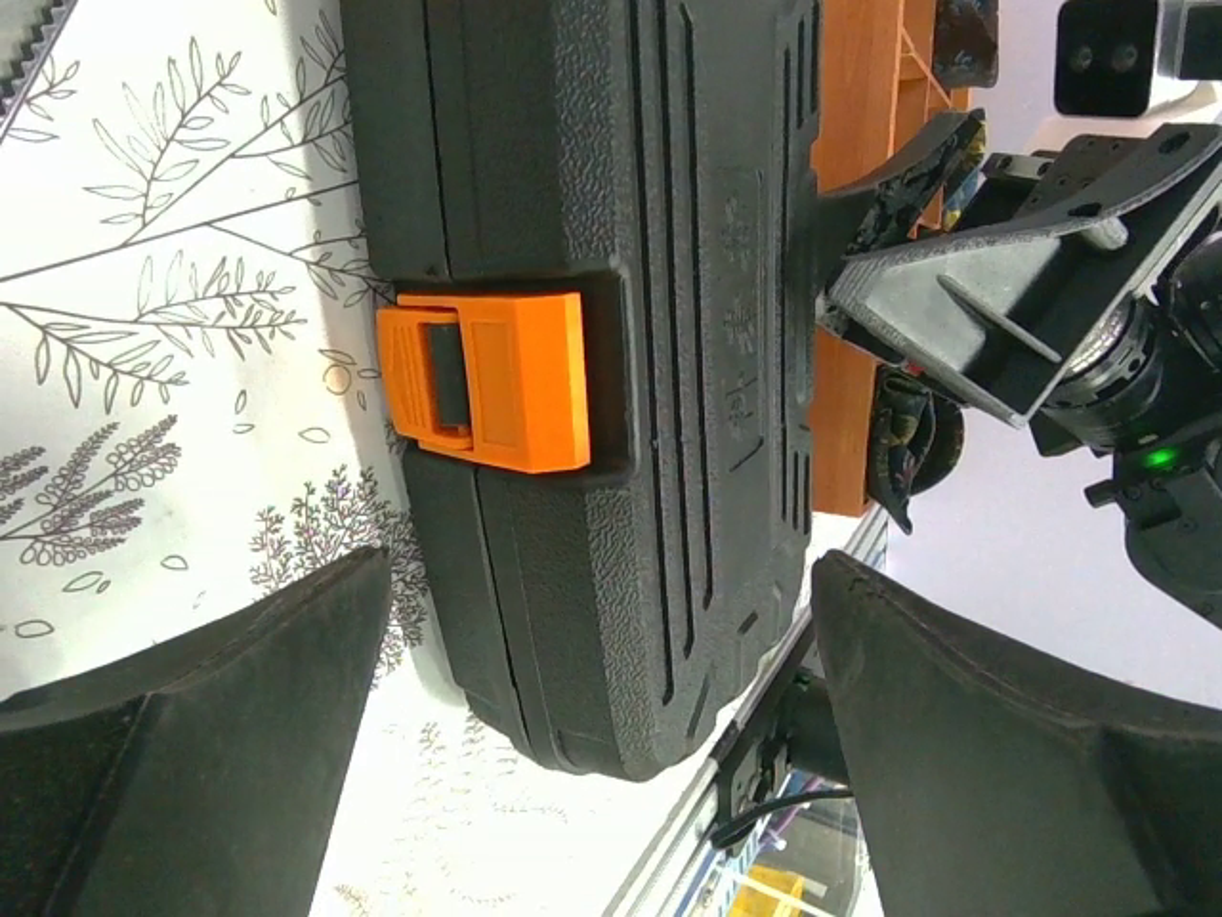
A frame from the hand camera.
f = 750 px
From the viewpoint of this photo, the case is 14.1 centimeters away.
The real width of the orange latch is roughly 3.7 centimeters.
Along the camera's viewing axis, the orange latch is 15.7 centimeters out.
